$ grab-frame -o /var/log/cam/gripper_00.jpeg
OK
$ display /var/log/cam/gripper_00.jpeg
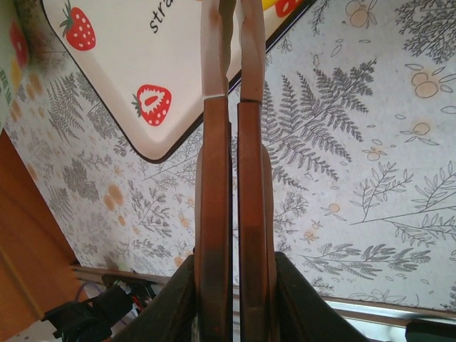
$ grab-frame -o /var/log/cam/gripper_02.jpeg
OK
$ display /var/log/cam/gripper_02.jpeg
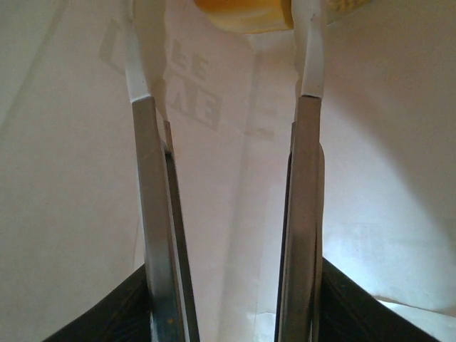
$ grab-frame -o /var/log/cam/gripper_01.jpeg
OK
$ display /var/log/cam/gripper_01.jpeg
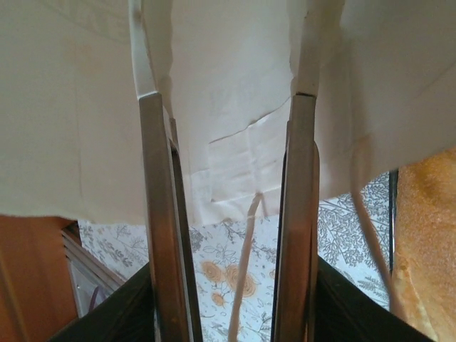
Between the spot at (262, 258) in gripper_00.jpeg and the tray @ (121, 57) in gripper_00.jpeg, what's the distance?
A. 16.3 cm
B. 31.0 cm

B

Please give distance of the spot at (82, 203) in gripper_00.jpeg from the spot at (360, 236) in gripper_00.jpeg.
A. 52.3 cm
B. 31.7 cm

A

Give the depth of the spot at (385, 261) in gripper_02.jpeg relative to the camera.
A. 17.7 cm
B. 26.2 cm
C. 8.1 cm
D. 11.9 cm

A

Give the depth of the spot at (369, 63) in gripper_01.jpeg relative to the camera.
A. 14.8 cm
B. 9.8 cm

A

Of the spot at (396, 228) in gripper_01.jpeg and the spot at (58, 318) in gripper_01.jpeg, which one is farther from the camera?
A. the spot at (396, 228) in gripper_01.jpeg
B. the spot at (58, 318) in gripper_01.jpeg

B

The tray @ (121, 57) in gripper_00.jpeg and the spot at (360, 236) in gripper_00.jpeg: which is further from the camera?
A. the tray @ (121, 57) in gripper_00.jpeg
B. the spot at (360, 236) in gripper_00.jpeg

A

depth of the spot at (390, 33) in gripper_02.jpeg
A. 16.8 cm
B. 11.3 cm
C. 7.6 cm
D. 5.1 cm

A

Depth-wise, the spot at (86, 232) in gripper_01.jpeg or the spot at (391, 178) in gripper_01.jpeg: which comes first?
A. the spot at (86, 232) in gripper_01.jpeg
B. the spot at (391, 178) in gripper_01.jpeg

B

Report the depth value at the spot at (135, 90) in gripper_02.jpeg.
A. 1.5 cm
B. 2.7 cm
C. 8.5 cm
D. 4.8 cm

C

